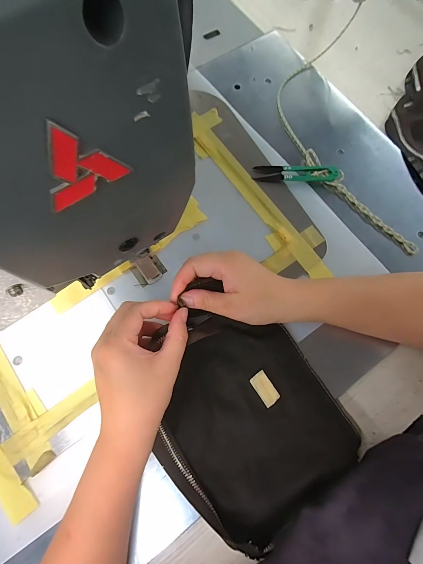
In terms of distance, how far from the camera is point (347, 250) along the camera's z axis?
0.35 meters

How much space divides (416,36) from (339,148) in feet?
1.03

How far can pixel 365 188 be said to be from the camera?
14.47 inches

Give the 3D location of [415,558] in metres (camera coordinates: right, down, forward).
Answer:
(0.135, 0.183, 0.184)

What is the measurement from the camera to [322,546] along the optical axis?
0.21m

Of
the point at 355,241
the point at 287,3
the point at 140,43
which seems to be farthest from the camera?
the point at 287,3

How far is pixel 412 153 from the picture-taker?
0.37 metres

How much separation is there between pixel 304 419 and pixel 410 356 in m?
0.15

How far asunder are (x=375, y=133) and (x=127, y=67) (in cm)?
41.3

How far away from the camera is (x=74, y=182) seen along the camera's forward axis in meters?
0.11

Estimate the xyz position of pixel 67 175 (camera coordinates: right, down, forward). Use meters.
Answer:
(-0.056, -0.042, 0.108)

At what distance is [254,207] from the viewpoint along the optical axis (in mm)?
347

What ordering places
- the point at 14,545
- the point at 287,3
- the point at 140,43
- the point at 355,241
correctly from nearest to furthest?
the point at 140,43
the point at 14,545
the point at 355,241
the point at 287,3

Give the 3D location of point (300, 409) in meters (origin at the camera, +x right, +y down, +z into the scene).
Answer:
(0.090, 0.129, 0.280)

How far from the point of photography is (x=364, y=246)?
0.34 metres

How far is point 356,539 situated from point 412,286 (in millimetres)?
212

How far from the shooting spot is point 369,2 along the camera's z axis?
0.47 metres

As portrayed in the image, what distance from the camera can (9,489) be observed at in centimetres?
25.2

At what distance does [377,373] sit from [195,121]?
0.39 metres

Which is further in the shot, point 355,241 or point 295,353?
point 355,241

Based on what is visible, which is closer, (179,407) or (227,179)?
(179,407)

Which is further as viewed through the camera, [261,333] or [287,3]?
[287,3]

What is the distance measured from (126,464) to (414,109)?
56.0 centimetres
